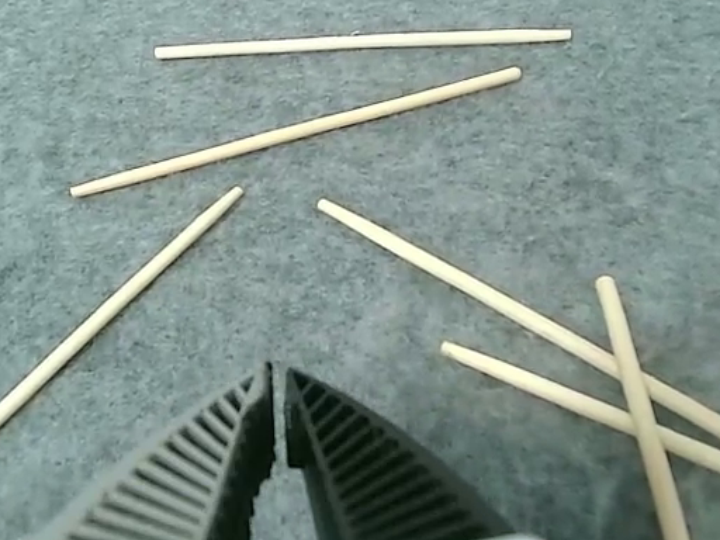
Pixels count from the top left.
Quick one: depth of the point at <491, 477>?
15.6cm

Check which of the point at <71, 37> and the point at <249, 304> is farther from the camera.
the point at <71, 37>

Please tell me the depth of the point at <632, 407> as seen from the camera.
15.9cm

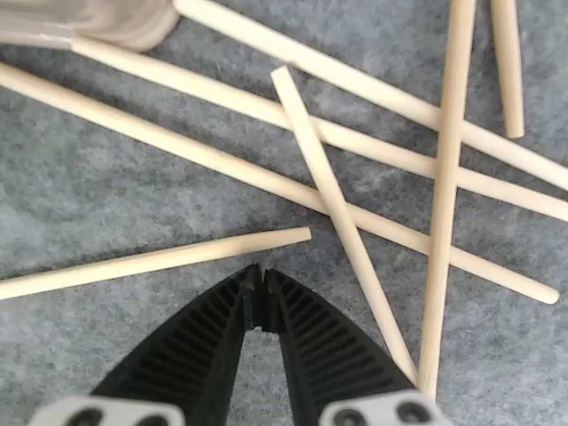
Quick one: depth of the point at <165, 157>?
11.1cm

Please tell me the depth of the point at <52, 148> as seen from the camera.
10.8cm

